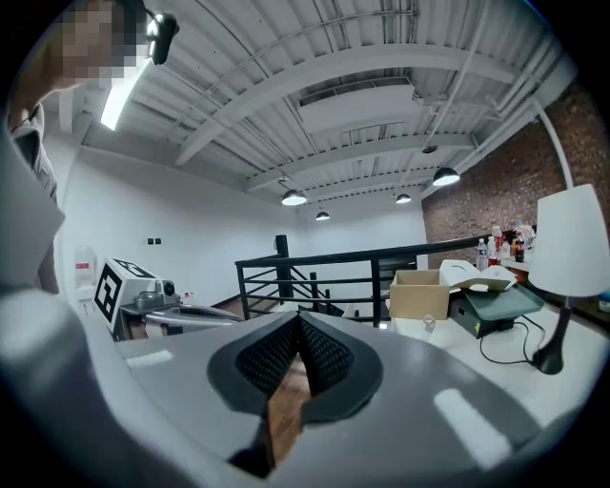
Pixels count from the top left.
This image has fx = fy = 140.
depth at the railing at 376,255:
105.0 cm
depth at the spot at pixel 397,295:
47.0 cm
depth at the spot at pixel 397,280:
64.6 cm
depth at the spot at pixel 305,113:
141.5 cm
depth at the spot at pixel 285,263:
133.6 cm
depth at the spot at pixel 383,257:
103.5 cm
